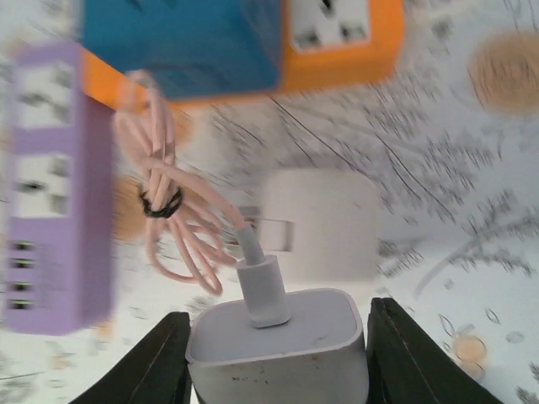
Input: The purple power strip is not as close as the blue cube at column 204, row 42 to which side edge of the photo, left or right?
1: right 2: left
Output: 1: right
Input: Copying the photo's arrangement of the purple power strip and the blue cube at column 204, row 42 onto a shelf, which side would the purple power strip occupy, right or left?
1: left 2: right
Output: 1: left
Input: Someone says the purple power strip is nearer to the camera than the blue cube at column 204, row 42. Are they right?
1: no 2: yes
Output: 1: no
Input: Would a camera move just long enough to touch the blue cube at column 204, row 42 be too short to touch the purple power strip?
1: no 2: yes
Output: 2: yes
